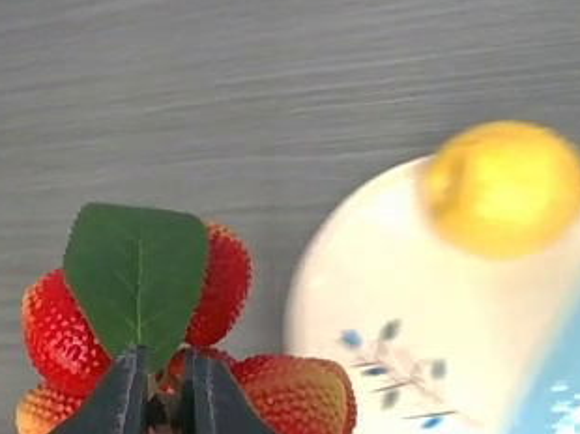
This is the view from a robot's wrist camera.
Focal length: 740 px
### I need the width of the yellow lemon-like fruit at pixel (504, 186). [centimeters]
Approx. 7.3 cm

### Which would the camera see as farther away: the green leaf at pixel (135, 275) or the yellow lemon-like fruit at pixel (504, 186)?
The yellow lemon-like fruit

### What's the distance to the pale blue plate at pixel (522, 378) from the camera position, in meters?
Approx. 0.404 m

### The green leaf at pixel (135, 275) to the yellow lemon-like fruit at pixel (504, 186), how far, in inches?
Approx. 9.2 in

